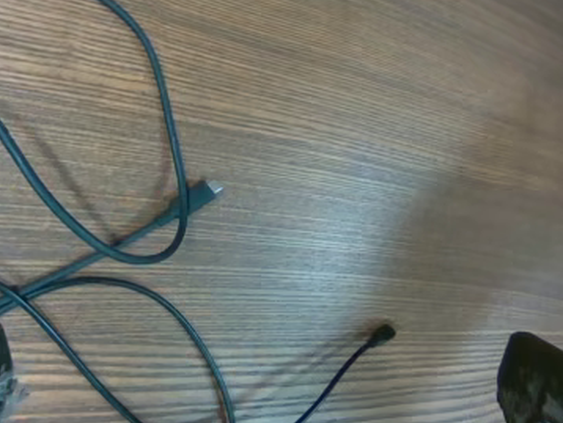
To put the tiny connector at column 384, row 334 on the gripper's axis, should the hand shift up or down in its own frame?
down

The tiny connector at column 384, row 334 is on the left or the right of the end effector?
right

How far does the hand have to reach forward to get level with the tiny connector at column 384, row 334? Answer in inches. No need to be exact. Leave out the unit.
8

